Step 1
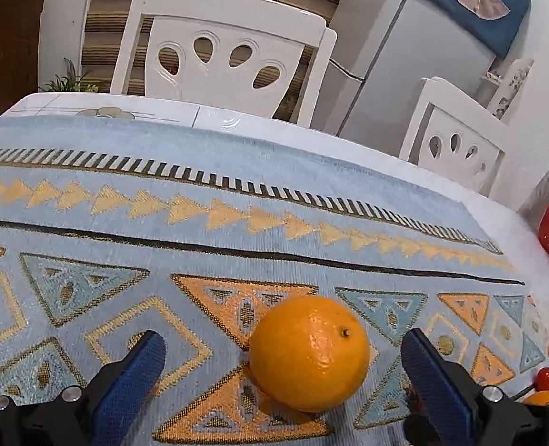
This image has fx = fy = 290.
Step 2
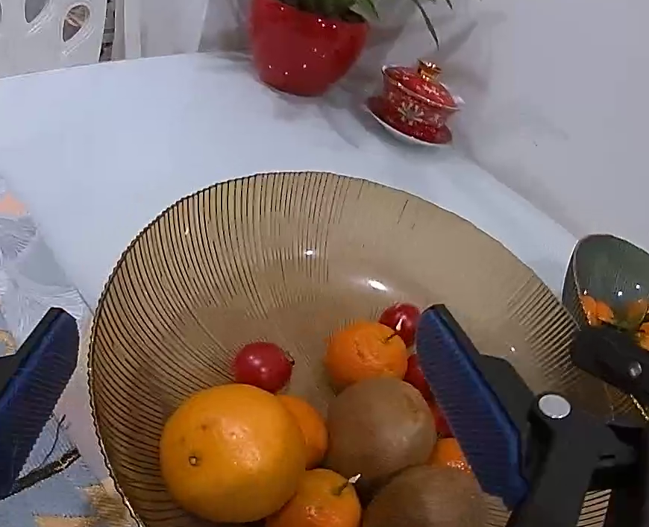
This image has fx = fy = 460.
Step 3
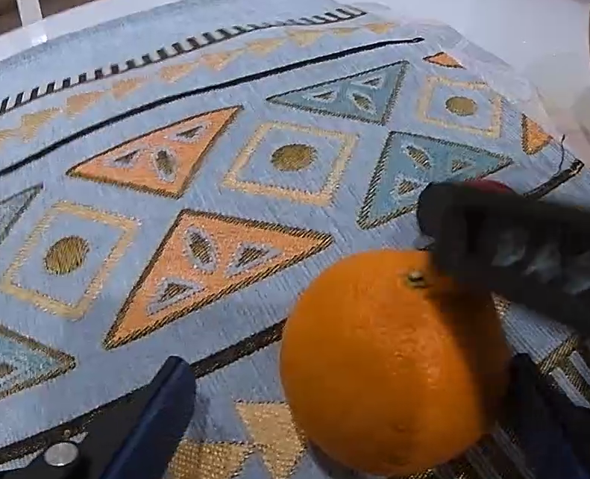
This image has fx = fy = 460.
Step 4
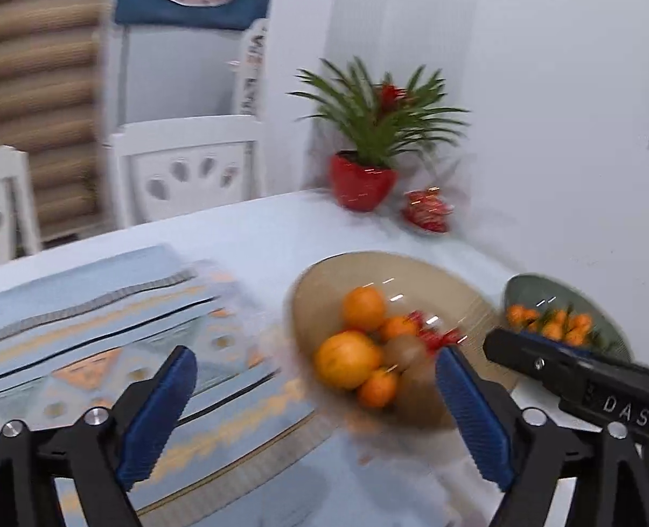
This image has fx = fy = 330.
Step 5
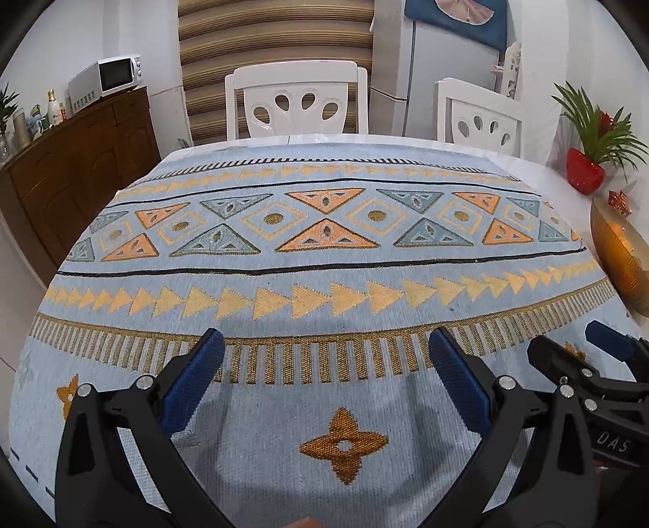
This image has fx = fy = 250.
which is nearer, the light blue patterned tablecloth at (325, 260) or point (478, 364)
point (478, 364)
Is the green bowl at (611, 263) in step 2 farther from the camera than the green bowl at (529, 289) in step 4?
Nope
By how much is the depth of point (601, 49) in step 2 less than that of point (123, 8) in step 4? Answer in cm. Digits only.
18.1
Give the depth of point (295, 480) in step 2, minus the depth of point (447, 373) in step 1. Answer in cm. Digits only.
8.6
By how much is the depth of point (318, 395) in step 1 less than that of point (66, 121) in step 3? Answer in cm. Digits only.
10.5
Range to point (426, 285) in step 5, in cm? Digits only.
17.7
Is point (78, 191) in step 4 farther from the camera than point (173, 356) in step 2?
Yep
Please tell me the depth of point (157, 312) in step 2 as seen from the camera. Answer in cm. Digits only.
20.2
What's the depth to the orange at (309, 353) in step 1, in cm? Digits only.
10.3
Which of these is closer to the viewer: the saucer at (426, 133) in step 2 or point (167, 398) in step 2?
point (167, 398) in step 2
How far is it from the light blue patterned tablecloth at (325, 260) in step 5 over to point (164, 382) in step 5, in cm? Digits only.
14.6
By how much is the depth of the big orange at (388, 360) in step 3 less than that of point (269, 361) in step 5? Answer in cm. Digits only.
4.5
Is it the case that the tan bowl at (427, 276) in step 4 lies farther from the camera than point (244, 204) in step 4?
Nope
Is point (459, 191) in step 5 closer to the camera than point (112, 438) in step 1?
Nope
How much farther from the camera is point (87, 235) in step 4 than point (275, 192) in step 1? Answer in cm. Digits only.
124.1
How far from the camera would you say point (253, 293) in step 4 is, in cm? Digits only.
42.9
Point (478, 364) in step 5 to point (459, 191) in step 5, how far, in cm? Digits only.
26.3
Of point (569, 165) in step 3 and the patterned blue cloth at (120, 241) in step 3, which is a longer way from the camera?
point (569, 165) in step 3
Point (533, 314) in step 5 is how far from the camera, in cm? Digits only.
15.3
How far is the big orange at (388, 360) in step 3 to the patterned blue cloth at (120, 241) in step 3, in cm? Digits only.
11.5
